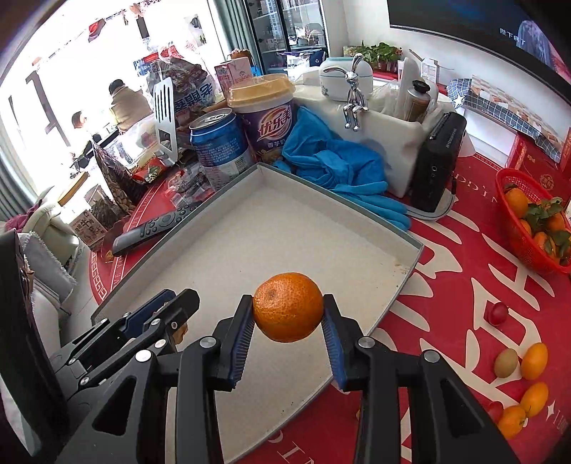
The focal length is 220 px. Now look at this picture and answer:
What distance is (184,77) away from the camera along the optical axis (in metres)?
0.260

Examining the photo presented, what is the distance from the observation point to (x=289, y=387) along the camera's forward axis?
0.141 meters

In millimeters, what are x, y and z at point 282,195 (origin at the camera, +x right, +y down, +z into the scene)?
(-6, -58, 256)

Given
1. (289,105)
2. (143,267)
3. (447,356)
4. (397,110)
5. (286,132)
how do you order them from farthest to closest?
(286,132) → (289,105) → (143,267) → (397,110) → (447,356)

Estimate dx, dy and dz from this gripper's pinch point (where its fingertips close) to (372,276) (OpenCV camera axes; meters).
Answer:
(0.074, -0.008, 0.053)

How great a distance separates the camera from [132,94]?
114.5cm

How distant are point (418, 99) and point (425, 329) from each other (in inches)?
7.91

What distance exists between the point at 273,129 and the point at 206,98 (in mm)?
219

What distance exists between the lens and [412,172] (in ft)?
0.640

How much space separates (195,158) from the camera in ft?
1.094

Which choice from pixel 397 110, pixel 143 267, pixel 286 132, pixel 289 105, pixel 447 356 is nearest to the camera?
pixel 447 356

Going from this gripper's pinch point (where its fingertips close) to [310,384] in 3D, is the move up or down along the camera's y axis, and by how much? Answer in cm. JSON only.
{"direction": "down", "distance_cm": 6.8}

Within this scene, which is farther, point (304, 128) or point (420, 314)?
point (304, 128)

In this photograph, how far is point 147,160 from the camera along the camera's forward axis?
0.358 m

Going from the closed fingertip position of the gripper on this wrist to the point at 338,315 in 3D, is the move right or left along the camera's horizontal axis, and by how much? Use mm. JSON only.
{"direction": "right", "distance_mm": 22}

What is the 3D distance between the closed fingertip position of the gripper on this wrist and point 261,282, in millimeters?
72

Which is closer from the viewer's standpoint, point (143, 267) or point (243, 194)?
point (143, 267)

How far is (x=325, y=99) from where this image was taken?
21.1cm

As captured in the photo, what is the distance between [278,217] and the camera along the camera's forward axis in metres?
0.239

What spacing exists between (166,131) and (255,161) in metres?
0.160

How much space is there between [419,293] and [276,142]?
22.5 centimetres

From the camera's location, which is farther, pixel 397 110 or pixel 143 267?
pixel 143 267

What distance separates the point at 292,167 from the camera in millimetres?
251

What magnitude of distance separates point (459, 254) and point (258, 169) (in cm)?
24.9

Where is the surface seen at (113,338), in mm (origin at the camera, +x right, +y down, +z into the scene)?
(-127, 69, 112)

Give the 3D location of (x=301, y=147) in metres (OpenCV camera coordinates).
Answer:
(0.016, -0.114, 0.242)

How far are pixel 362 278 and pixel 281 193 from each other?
0.136 metres
